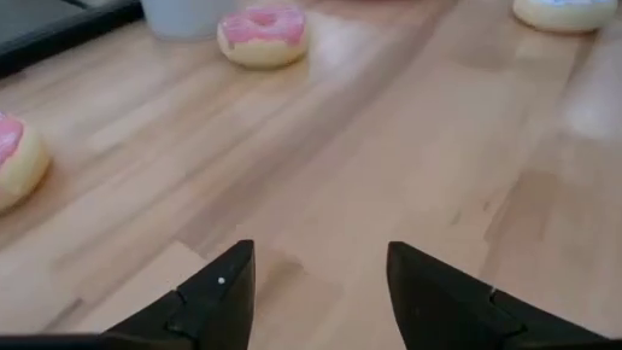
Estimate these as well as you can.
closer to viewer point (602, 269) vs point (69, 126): point (602, 269)
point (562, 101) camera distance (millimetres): 303
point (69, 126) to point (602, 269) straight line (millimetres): 338
